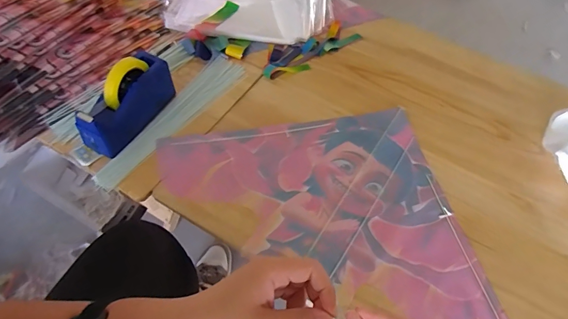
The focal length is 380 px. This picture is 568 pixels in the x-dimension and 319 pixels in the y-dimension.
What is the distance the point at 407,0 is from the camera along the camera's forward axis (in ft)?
6.249

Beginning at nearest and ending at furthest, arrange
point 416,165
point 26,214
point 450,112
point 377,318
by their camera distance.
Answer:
point 377,318 < point 416,165 < point 450,112 < point 26,214

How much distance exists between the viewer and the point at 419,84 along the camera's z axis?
0.880 metres

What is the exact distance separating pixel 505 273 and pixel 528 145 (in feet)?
0.967

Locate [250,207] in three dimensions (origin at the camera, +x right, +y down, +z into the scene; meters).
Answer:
(-0.059, 0.086, 0.686)

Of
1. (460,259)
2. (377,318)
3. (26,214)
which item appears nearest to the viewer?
(377,318)

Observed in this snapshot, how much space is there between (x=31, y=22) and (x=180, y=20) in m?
0.306

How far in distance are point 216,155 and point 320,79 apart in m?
0.307

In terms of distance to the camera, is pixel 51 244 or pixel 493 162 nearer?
pixel 493 162

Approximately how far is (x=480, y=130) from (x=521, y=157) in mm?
94

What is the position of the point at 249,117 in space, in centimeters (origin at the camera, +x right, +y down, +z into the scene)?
(-7.3, -8.7, 80.1)

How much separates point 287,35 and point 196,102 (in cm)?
28.6

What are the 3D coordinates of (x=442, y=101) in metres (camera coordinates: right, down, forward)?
(0.355, -0.129, 0.850)

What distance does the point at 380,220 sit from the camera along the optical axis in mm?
680

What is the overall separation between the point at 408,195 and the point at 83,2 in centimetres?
78.6

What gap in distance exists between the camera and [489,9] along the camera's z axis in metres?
1.892

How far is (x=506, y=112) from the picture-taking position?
2.689 feet

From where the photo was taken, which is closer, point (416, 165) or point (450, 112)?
point (416, 165)

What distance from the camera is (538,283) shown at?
24.65 inches

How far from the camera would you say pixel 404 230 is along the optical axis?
0.674 meters

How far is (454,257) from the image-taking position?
0.650m

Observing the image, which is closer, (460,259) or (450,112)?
(460,259)

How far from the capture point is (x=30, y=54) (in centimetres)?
76.8
